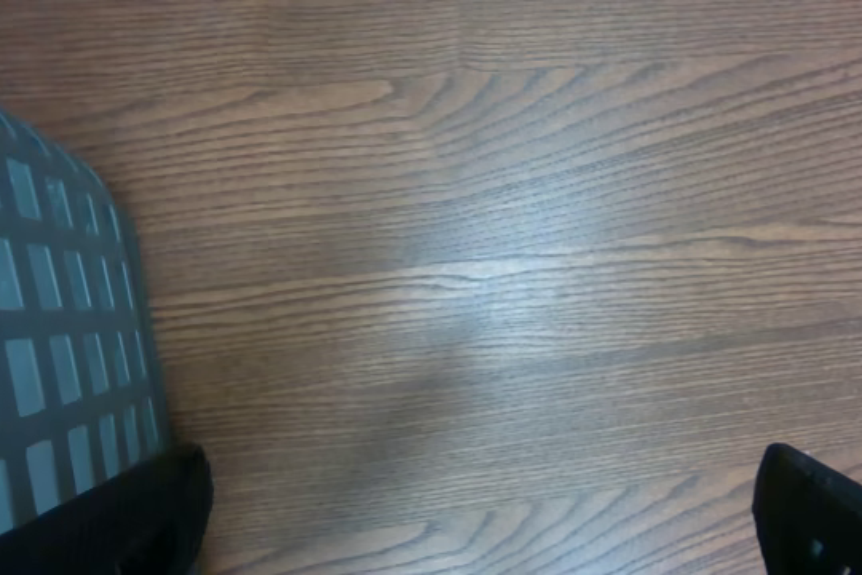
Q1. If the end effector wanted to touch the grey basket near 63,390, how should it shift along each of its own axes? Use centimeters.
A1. It's 15.8cm to the left, 5.0cm down and 8.9cm forward.

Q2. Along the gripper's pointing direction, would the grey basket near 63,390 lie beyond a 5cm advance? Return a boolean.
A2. True

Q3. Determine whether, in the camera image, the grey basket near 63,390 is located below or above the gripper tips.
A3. In the camera image, the grey basket near 63,390 is above the gripper tips.

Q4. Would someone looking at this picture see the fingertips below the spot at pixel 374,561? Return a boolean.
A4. False.

